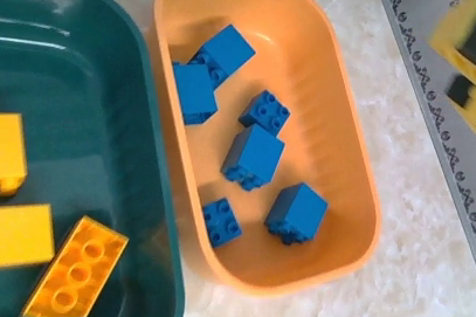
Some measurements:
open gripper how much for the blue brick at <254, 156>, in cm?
3.9
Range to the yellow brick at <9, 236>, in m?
0.253
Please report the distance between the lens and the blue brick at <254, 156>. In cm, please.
36.1
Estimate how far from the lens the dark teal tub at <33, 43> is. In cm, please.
31.2
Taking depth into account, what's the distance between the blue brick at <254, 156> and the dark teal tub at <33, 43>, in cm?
17.2
